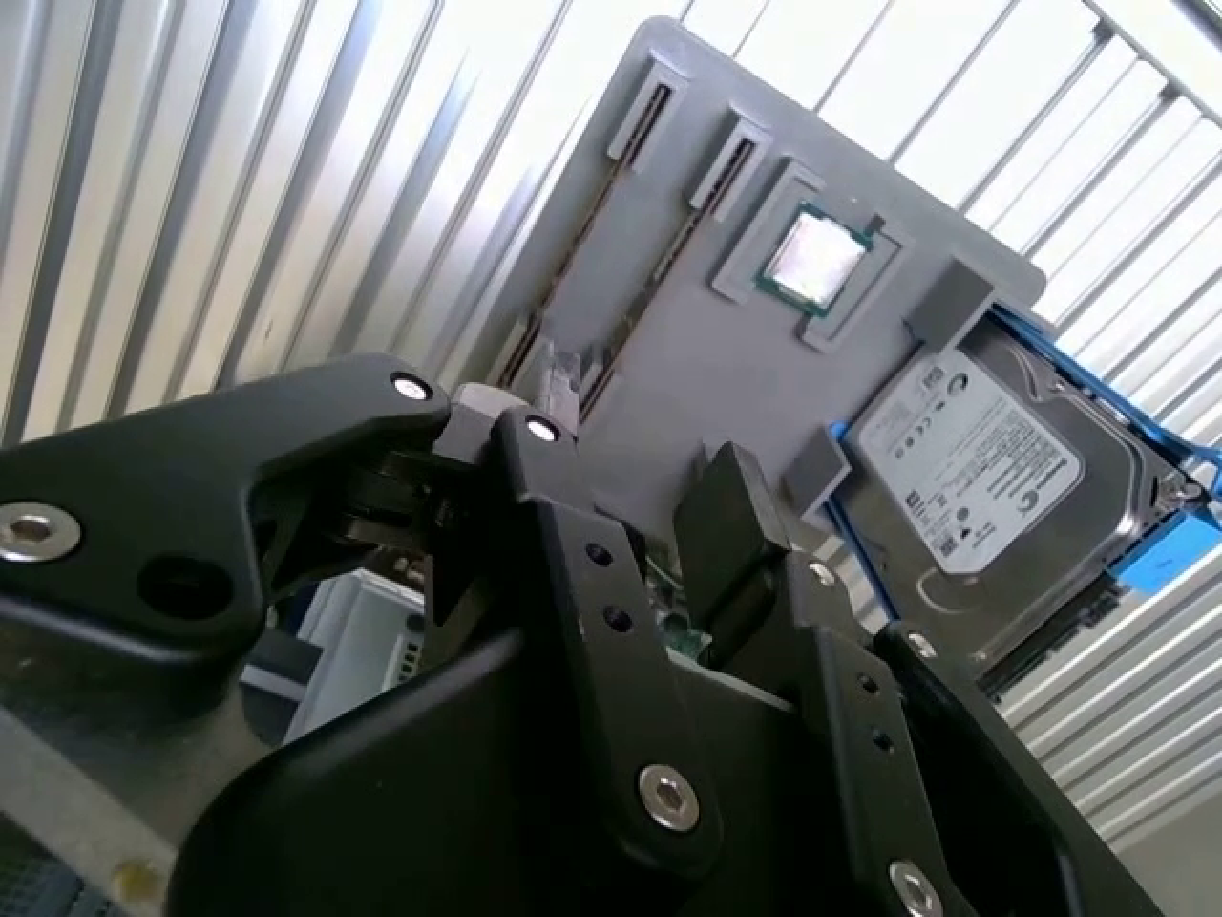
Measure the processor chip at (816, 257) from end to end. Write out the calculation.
Real span ≈ 3.6 cm
Opposite edges: (789, 302), (837, 224)
Span in the image = √((837 - 789)² + (302 - 224)²) = 92 px
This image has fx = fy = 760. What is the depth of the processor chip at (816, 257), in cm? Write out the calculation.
Depth = focal length · real span / span in the image = 760 · 3.6 / 92 = 29.7 cm
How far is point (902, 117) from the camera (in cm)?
29.7
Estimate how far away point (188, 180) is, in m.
0.305
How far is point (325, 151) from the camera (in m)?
0.301
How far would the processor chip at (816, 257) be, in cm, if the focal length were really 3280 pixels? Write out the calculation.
Depth = focal length · real span / span in the image = 3280 · 3.6 / 92 = 128.3 cm
